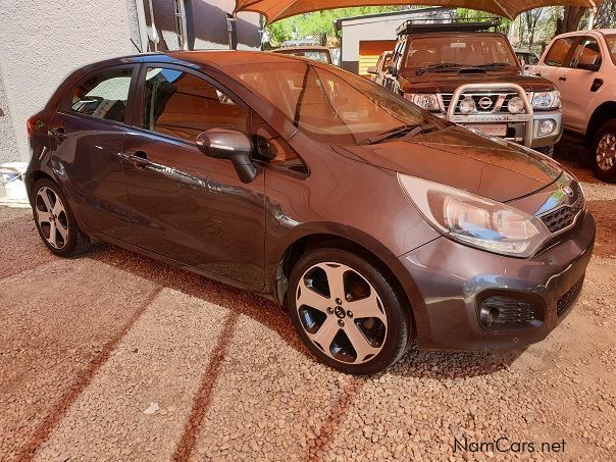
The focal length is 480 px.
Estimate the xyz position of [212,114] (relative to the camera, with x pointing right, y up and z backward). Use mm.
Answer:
(-548, 668, -2752)

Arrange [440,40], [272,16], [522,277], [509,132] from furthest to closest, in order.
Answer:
[272,16] > [440,40] > [509,132] > [522,277]

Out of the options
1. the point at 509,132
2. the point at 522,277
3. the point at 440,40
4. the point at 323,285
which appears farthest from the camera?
the point at 440,40

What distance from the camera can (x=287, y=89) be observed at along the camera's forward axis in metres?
2.87

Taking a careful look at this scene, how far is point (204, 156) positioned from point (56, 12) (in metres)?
5.06

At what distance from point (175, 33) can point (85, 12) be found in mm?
3778

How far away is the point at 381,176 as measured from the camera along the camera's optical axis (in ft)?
7.14

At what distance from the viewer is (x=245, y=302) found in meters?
3.19

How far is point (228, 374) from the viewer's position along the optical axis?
2.47m

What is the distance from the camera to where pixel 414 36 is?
677 centimetres

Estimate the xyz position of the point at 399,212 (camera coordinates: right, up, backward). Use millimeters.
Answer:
(398, 80, -2088)

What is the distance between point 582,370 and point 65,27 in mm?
6973

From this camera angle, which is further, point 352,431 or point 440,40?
point 440,40

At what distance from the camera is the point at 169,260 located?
3.10 metres

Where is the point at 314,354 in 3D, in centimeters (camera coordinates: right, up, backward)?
(4, -66, -256)

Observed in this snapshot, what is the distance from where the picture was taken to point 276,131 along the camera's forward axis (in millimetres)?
2443

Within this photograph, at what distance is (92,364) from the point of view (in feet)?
8.46

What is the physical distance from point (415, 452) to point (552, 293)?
0.90m

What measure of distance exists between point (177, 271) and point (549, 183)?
103 inches

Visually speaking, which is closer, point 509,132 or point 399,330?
point 399,330

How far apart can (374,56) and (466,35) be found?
22.7 metres

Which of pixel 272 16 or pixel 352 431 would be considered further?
pixel 272 16

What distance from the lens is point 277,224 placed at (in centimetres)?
242
